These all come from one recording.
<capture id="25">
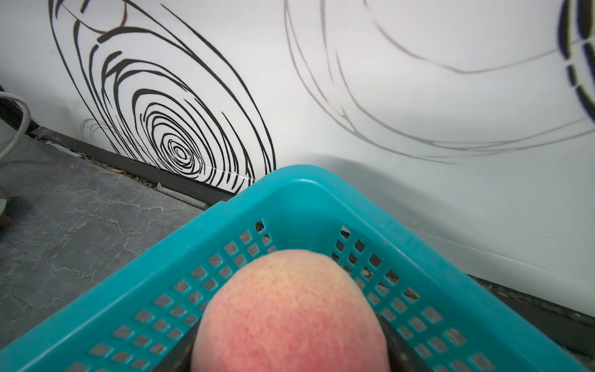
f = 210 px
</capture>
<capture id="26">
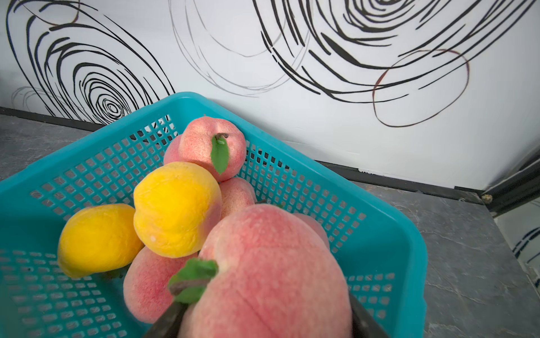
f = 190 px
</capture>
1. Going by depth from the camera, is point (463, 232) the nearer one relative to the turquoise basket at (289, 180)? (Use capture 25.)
nope
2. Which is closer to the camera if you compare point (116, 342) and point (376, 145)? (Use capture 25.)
Weighing point (116, 342) against point (376, 145) for camera distance, the nearer is point (116, 342).
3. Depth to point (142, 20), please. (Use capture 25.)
By my estimate, point (142, 20) is 184 millimeters from the camera.
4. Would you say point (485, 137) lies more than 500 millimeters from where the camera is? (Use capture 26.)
nope
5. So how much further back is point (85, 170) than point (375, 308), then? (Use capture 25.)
Along the optical axis, point (85, 170) is offset behind point (375, 308) by 191 millimeters.
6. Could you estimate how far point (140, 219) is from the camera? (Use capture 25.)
The distance between the lens and point (140, 219) is 256 millimeters.
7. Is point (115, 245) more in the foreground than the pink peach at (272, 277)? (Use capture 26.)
nope
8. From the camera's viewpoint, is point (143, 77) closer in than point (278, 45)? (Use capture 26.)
nope
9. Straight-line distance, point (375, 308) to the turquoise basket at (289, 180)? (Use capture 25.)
Point (375, 308) and the turquoise basket at (289, 180) are 91 millimeters apart.
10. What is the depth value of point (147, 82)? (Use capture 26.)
Point (147, 82) is at a depth of 351 millimeters.
